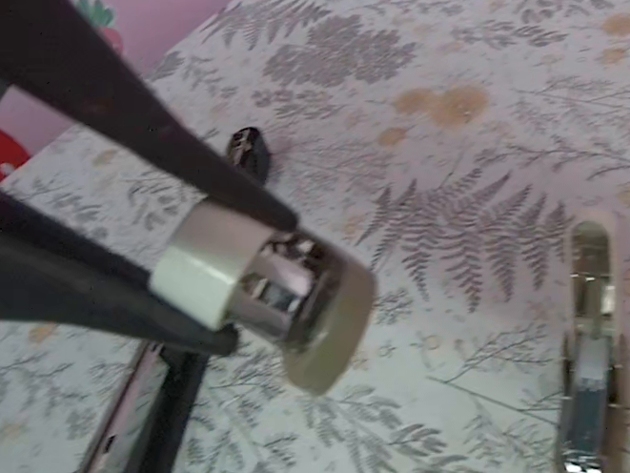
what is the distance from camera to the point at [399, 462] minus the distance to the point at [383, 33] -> Around -25.3 cm, I think.
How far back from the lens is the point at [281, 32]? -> 64.5 cm.
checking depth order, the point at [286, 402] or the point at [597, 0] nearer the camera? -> The point at [286, 402] is the nearer one.
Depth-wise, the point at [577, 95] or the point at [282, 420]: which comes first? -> The point at [282, 420] is the nearer one.
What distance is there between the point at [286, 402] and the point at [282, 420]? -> The distance is about 0.9 cm.
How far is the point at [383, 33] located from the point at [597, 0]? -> About 19.1 cm, straight-line.
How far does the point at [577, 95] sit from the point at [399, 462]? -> Straight line: 25.9 cm.
